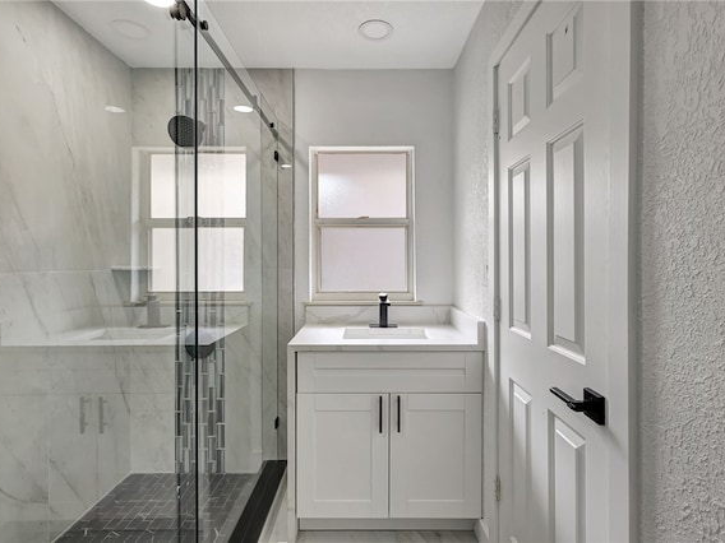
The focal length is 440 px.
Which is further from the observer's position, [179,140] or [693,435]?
[179,140]

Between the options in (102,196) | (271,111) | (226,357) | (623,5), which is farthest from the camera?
(271,111)

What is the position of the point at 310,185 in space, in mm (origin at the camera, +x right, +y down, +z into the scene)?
(-314, -526, 2683)

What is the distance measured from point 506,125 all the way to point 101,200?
1378mm

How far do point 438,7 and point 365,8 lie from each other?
335 millimetres

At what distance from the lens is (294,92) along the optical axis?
2.64 m

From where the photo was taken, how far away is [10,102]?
1.08 m

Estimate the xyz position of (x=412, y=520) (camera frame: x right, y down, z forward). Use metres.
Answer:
(0.23, 1.15, 2.01)

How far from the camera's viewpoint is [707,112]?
67 cm

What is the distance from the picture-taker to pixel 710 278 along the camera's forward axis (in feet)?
2.18

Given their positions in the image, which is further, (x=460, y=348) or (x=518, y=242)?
(x=460, y=348)

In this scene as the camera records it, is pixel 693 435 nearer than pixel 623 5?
Yes

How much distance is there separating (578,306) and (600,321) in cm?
12

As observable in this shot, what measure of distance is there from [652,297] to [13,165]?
1460 millimetres

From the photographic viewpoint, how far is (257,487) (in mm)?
2082

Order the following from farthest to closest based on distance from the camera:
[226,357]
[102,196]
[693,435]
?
[226,357] → [102,196] → [693,435]

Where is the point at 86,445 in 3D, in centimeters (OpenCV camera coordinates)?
(-82, 52, 132)

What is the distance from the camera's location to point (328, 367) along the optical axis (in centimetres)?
193

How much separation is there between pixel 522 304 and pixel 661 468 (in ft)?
2.40

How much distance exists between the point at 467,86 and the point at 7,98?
191cm

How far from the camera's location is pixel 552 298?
1.22 meters

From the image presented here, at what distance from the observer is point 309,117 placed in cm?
265

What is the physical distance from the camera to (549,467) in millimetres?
1243
